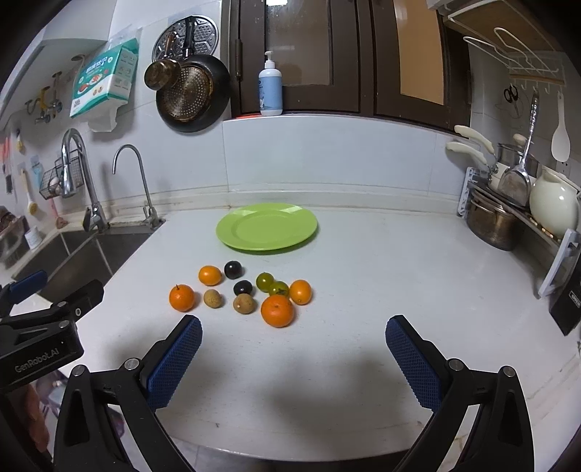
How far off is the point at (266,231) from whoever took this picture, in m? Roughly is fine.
Around 0.47m

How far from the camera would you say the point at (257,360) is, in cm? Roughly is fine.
Around 23cm

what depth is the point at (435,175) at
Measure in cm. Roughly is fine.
Around 53cm

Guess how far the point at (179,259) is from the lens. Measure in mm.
Around 398mm

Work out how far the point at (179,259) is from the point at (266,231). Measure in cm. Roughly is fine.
Around 19cm

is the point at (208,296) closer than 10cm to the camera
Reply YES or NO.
NO

